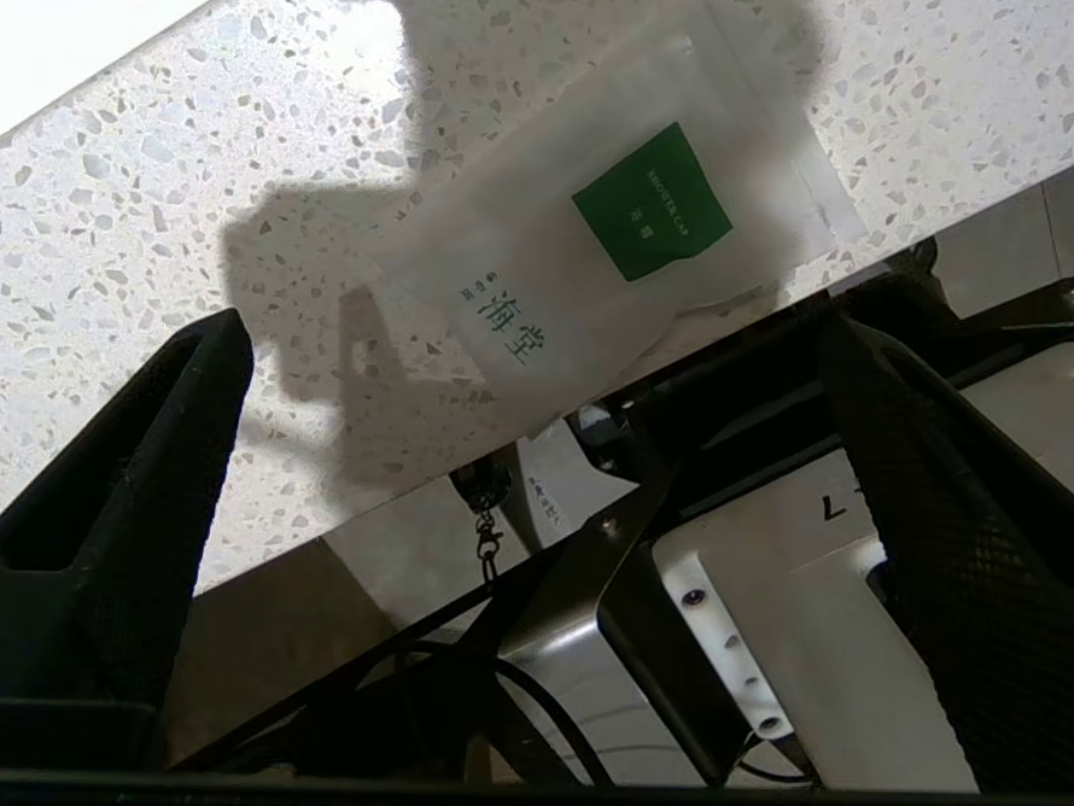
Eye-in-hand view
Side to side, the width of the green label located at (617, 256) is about 0.03 metres.
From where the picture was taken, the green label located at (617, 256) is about 0.19 metres away.
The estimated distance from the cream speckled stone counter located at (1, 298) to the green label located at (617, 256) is 0.16 metres.
